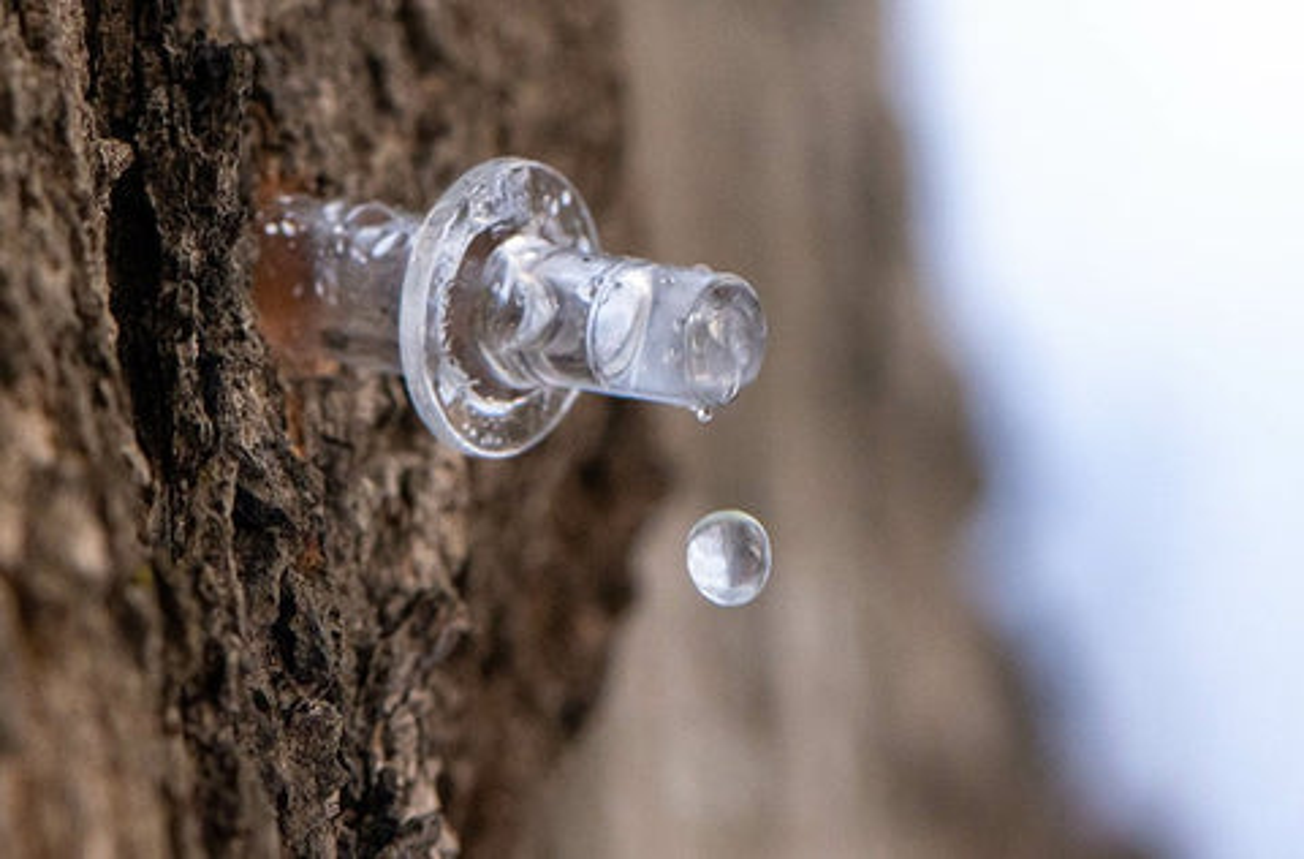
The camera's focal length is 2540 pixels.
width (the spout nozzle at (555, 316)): 0.6 in.
